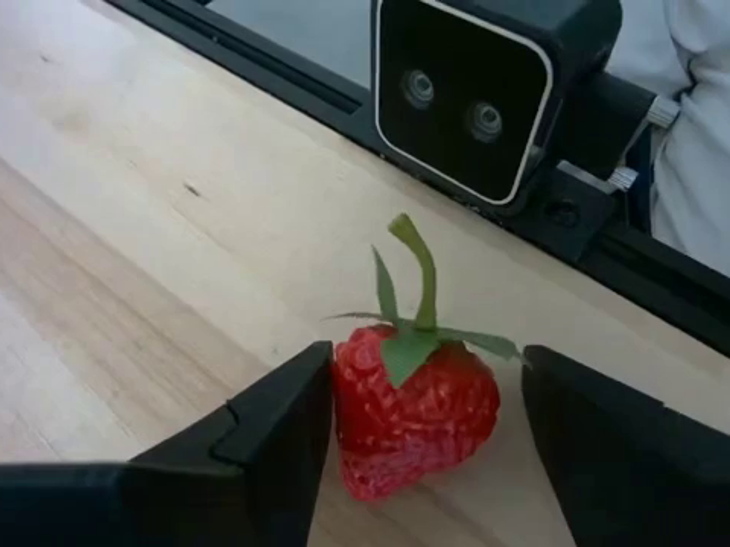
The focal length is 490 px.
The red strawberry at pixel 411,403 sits 3.3 in from the camera.
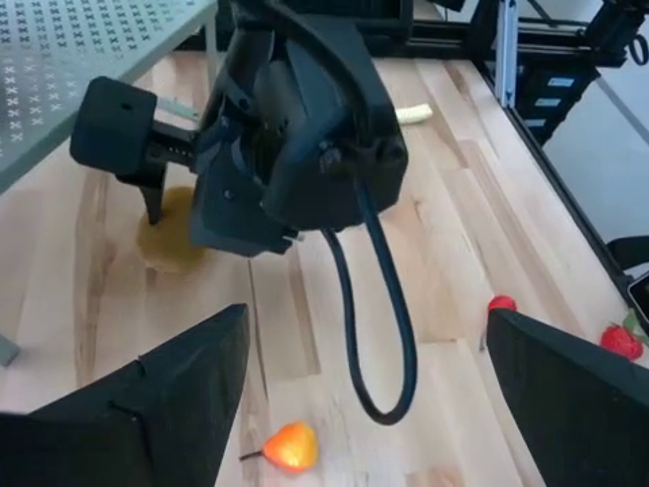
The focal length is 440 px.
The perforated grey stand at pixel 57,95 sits 10.7 in from the camera.
